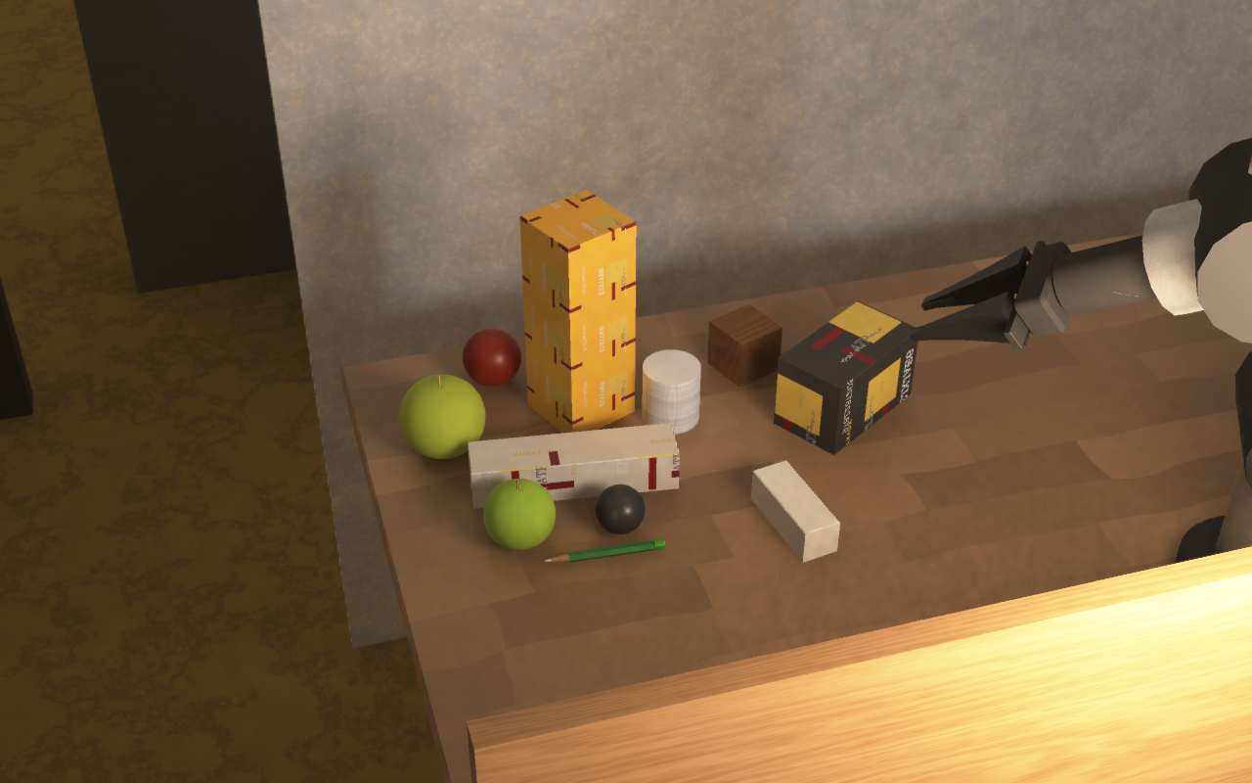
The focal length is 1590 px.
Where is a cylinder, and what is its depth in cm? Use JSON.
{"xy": [671, 390], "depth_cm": 144.7}
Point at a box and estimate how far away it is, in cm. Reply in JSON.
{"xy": [844, 377], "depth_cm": 141.9}
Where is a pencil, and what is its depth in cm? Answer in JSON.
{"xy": [609, 551], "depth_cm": 134.2}
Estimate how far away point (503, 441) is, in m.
1.405
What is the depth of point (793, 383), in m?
1.446
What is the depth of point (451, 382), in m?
1.424
